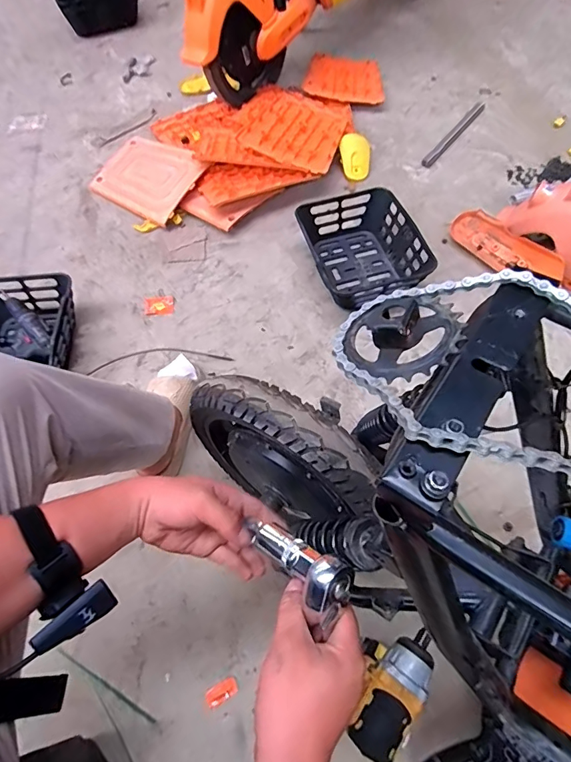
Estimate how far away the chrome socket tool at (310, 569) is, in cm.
36.7
